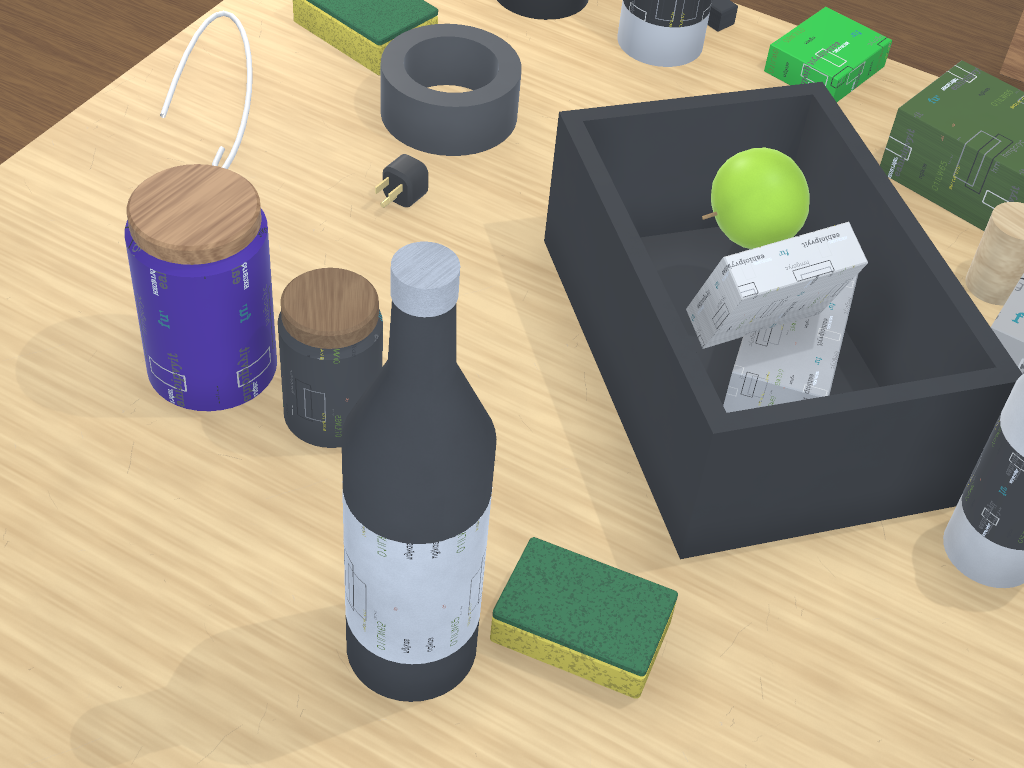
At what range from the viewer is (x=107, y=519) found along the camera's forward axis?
2.937ft

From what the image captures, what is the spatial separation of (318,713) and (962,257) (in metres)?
0.61

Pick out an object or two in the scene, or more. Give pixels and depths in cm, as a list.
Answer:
- jar [327,350]: 87.8 cm

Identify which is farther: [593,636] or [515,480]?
[515,480]

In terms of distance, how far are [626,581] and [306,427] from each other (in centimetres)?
22.9

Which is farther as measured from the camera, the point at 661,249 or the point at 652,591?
the point at 661,249

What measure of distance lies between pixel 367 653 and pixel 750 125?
0.49 m

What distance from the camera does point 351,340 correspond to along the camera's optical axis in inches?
34.45

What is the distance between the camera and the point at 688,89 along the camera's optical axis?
1.24 metres

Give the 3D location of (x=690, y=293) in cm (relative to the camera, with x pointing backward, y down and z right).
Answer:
(-106.5, -6.6, 13.0)

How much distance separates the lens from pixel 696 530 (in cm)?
88.6

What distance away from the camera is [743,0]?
9.237ft

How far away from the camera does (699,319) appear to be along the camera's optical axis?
36.09 inches

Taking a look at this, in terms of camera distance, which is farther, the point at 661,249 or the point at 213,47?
the point at 213,47

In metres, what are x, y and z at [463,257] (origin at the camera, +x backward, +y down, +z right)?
(-1.078, -0.094, -0.036)

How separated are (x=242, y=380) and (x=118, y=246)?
0.19 meters

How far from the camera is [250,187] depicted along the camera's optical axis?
35.11 inches

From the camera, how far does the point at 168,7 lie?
8.740 ft
